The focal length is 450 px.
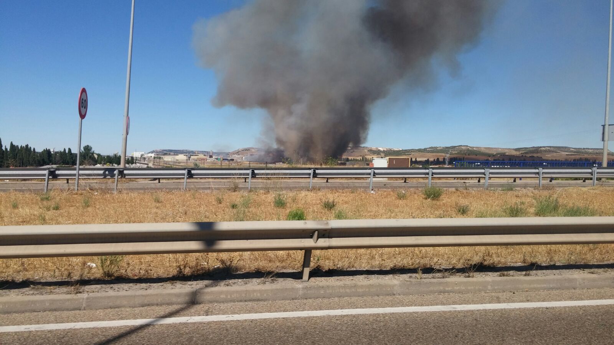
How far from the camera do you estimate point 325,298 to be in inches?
150

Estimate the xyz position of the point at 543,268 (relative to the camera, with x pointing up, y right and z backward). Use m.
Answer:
(-0.97, 2.38, -4.58)

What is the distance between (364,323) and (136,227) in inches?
75.5

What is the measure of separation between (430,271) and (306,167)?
1064cm

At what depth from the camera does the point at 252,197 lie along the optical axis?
437 inches

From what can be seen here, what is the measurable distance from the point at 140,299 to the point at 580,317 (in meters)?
3.36

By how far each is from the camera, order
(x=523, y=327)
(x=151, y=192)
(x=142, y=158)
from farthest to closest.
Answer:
(x=142, y=158)
(x=151, y=192)
(x=523, y=327)

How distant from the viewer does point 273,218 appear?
7.74 meters

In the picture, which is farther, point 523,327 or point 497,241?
point 497,241

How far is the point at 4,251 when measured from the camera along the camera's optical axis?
11.6ft

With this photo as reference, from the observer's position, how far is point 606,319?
3.35 metres

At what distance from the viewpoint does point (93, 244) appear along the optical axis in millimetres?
3654

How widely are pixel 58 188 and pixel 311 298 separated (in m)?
10.7

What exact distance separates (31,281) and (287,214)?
4.86 metres

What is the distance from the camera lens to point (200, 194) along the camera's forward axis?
11391 mm

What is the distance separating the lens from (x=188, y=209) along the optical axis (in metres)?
9.05

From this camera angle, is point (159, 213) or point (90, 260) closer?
point (90, 260)

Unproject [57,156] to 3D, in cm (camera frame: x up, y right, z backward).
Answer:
(48, -773, -1409)

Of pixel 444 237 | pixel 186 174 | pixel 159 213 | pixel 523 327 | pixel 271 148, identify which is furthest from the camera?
pixel 271 148

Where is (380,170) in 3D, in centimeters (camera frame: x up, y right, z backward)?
(6, 242, -1498)

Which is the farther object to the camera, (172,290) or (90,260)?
(90,260)

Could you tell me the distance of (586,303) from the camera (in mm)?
3688

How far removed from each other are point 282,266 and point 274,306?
1066 mm
